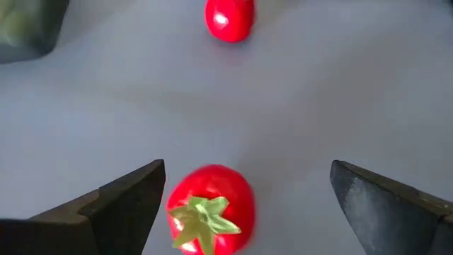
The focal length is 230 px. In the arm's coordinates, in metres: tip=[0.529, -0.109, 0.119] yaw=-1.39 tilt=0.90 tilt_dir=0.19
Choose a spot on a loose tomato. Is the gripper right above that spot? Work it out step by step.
Loose tomato: pixel (211, 208)
Where the gripper would land: (244, 205)
Offset right in the picture ~ -0.022 m
Offset up in the picture ~ -0.006 m
Picture right, in the arm's axes = (cos(yaw), sin(yaw)) = (cos(-1.39), sin(-1.39)) = (0.180, -0.984)
Picture up, in the arm's axes = (-sin(yaw), cos(yaw)) = (0.984, 0.180)
Move = offset right * picture right + offset up * picture up = -0.022 * (0.180, -0.984) + (-0.006) * (0.984, 0.180) = (-0.010, 0.021) m
New position = tip + move = (0.529, -0.109) + (-0.010, 0.021) = (0.519, -0.088) m
Length of the move = sqrt((-0.010)**2 + 0.021**2) = 0.023 m
Lined up (within 0.02 m)? 0.023 >= 0.02, so no
